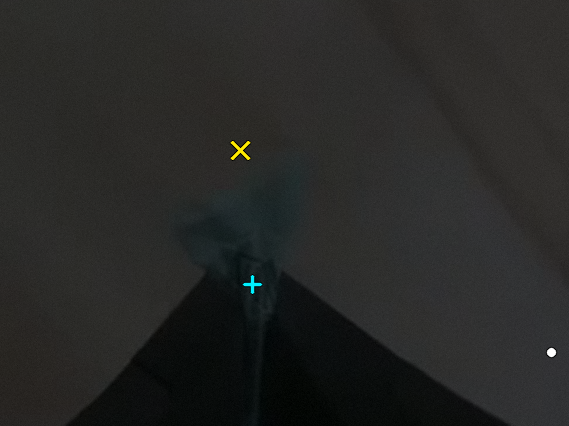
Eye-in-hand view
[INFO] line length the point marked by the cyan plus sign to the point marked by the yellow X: 1.4 in
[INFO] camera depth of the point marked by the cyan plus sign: 4.0 in
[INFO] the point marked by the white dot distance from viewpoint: 6.4 in
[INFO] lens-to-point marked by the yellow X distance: 5.2 in
